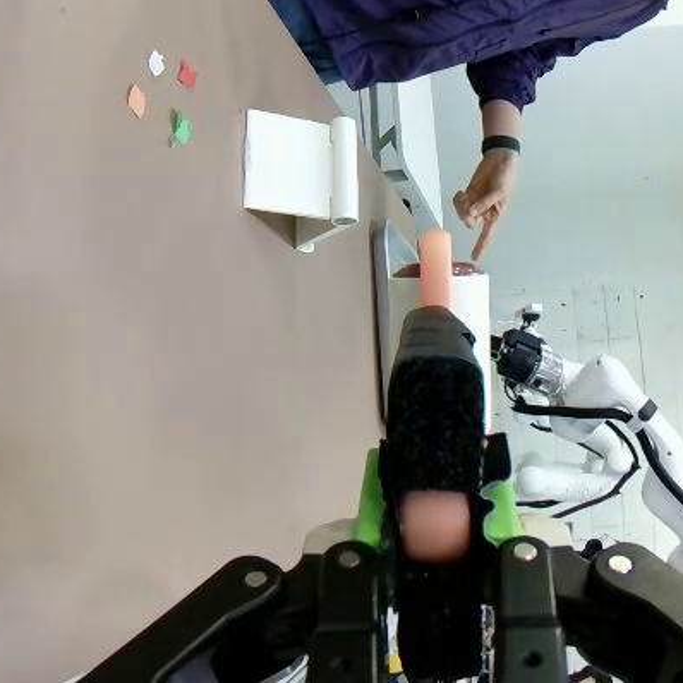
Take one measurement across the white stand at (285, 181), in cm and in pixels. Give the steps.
True size ≈ 10.9 cm
Edges: (244, 181), (357, 181)
Size in the image = 357 − 244 = 113 px
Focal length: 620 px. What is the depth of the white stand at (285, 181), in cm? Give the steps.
Distance from the camera = focal length × true size / size in the image = 620 × 10.9 / 113 = 59.8 cm
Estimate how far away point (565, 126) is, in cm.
354.3
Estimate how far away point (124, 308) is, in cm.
36.6
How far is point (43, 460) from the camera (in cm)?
27.8
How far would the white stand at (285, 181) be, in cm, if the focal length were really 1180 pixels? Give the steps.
Distance from the camera = focal length × true size / size in the image = 1180 × 10.9 / 113 = 113.8 cm
